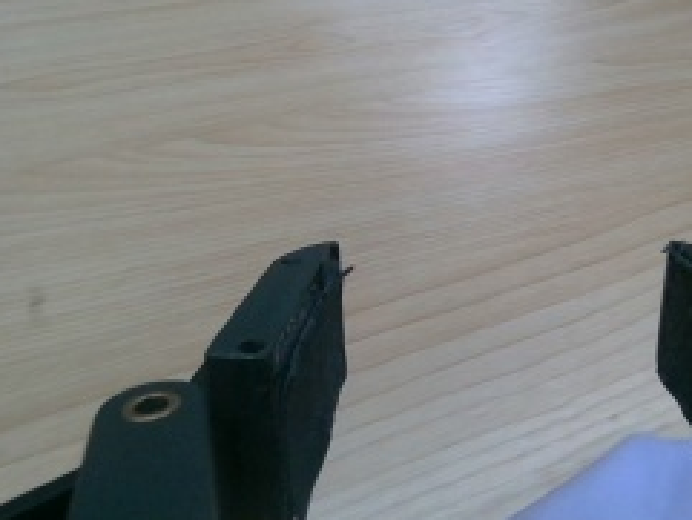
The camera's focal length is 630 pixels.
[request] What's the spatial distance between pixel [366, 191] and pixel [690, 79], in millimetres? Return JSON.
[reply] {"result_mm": 188}
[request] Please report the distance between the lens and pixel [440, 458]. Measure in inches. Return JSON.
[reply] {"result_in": 7.2}
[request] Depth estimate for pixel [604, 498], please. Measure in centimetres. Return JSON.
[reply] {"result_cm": 16.8}
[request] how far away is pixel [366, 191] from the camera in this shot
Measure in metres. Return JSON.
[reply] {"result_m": 0.248}
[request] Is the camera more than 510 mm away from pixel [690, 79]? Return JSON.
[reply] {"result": false}
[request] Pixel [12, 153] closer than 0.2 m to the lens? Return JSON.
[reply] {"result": false}
